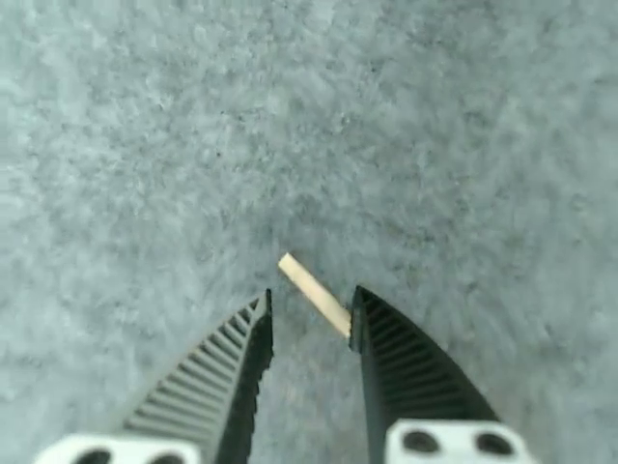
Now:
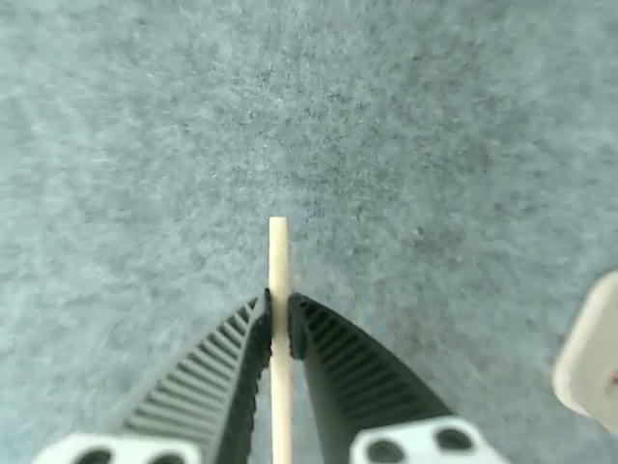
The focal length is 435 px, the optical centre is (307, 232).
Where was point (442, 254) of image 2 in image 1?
[571, 366]
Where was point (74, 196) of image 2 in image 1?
[45, 198]
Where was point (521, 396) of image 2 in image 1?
out of view
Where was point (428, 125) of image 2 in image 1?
[597, 180]
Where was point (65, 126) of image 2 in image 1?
[45, 84]
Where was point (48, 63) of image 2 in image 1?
out of view
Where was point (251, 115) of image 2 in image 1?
[343, 119]
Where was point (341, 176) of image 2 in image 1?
[456, 233]
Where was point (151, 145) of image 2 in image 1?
[179, 139]
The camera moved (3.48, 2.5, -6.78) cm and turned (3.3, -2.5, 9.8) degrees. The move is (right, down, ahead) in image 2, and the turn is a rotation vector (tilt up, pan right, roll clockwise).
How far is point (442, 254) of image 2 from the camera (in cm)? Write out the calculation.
In image 1: (571, 366)
Lens distortion: small
Corrected for the turn = (571, 366) rotated by (-3.3, 2.5, -9.8) degrees = (625, 347)
Parallax in x = 625 − 442 = 183 px
Pixels from centre = 625 − 307 = 318 px
Depth = (focal length × move right − pixels from centre × move ahead) ÷ parallax = (435 × 3.48 − 318 × (-6.78)) ÷ 183 = (1513.8 − (-2156.04)) ÷ 183 = 3669.84 ÷ 183 = 20.1 cm
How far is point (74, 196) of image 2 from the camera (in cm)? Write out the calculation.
In image 1: (45, 198)
Lens distortion: small
Corrected for the turn = (45, 198) rotated by (-3.3, 2.5, -9.8) degrees = (70, 266)
Parallax in y = 266 − 196 = 70 px
Pixels from centre = 266 − 232 = 34 px
Depth = (focal length × move down − pixels from centre × move ahead) ÷ parallax = (435 × 2.5 − 34 × (-6.78)) ÷ 70 = (1087.5 − (-230.52)) ÷ 70 = 1318.02 ÷ 70 = 18.8 cm
